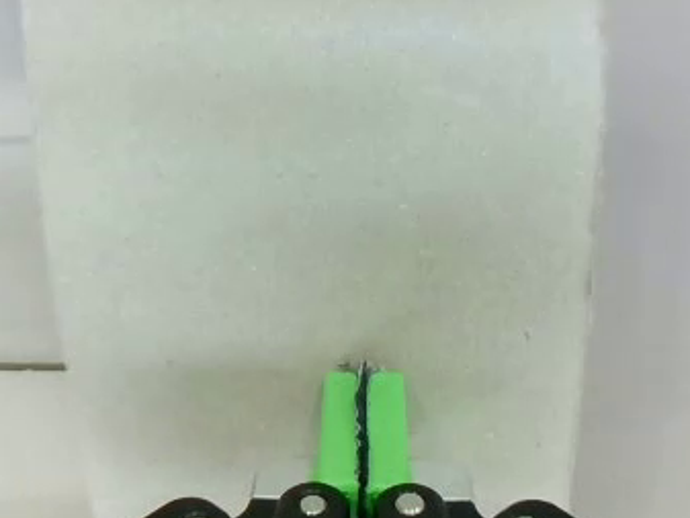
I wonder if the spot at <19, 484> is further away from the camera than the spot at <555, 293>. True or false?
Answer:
True
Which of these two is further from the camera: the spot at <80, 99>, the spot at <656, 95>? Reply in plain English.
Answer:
The spot at <656, 95> is the more distant one.
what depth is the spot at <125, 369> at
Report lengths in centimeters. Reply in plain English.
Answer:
Its depth is about 15 cm.
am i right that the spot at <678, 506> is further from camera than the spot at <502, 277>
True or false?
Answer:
True
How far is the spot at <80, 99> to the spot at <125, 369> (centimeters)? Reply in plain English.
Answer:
Somewhere around 6 cm.
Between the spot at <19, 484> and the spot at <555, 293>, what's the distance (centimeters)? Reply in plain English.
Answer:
They're about 26 cm apart.
